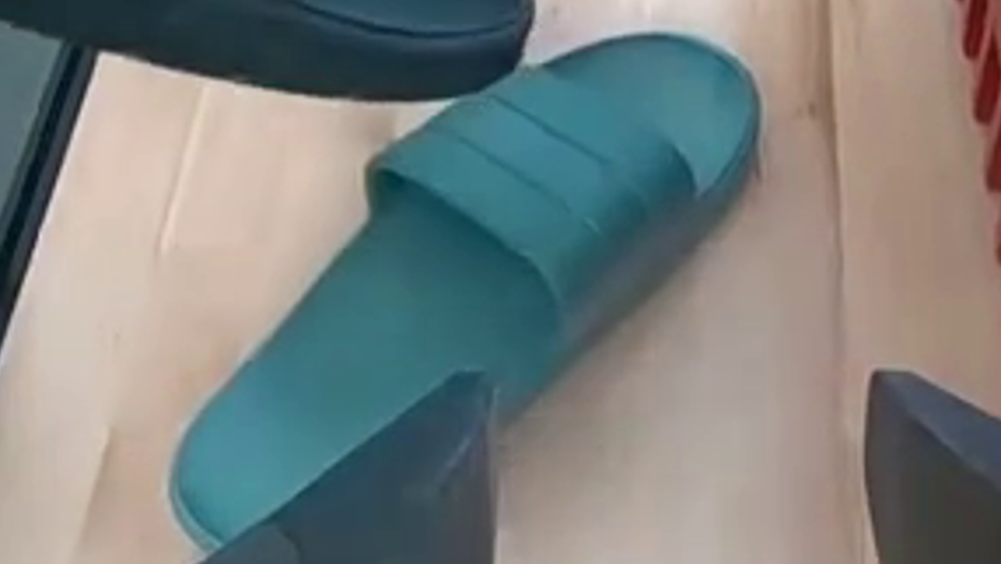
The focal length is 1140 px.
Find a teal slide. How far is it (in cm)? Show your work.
Pixel: (498, 260)
Edges: (187, 523), (709, 46)
Size in the image = sqrt((709 - 187)**2 + (523 - 46)**2) = 707 px
Actual size ~ 25.5 cm
Depth = focal length * actual size / size in the image = 1140 * 25.5 / 707 = 41.1 cm
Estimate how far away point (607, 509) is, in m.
0.395
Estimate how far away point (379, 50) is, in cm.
26.5
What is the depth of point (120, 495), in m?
0.418
